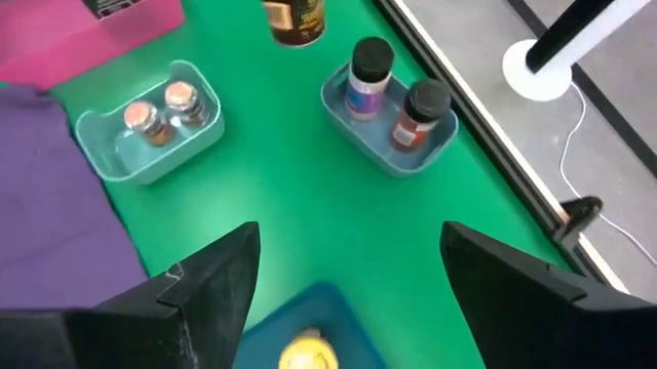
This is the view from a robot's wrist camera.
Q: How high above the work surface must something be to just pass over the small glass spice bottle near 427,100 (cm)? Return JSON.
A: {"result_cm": 10.8}
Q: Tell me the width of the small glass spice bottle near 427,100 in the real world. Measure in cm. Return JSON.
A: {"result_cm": 4.3}
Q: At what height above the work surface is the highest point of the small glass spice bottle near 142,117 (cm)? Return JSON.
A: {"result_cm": 6.2}
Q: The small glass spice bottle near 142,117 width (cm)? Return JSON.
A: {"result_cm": 3.4}
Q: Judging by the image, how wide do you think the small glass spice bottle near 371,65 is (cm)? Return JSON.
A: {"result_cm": 4.2}
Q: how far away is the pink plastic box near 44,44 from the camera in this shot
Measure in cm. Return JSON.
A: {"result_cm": 47.7}
